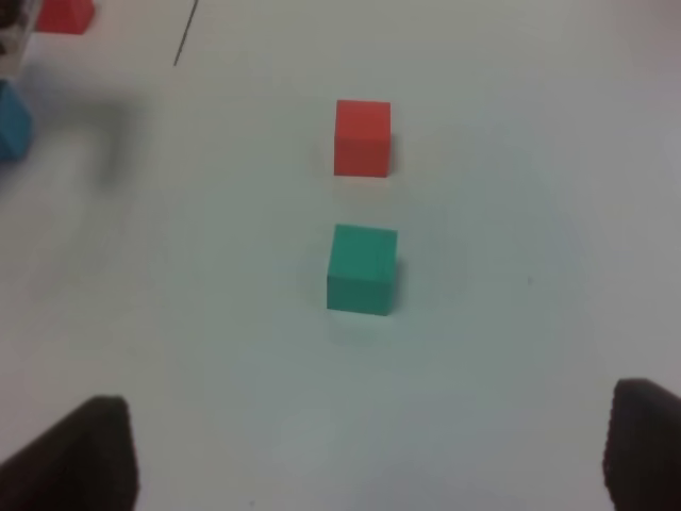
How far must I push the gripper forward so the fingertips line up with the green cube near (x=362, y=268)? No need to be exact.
255 mm
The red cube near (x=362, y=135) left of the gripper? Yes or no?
no
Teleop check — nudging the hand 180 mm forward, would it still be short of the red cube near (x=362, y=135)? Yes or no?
yes
